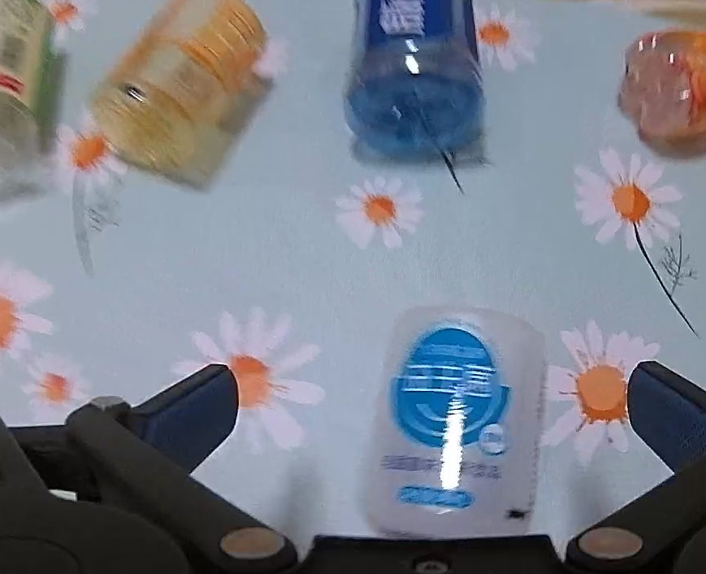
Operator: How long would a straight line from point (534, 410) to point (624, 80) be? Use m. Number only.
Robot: 0.21
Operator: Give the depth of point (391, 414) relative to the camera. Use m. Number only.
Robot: 0.19
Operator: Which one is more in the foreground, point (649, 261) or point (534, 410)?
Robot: point (534, 410)
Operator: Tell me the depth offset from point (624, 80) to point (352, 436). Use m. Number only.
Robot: -0.05
